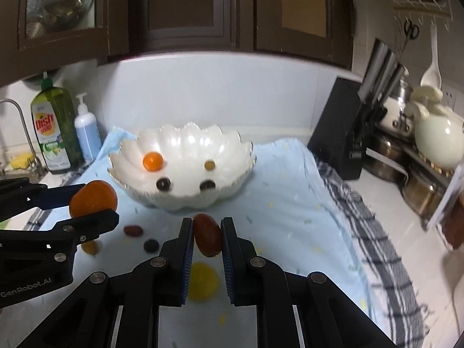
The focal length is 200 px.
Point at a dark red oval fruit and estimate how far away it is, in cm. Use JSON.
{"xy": [207, 234], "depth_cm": 11.5}
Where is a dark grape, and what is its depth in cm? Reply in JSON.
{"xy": [151, 245], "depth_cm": 26.5}
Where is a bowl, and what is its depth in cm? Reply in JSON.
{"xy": [237, 146], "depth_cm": 43.2}
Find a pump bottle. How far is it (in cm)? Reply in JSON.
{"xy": [88, 133], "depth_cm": 43.5}
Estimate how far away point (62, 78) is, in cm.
41.1
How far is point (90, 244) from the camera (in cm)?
24.6
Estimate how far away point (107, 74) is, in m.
0.427
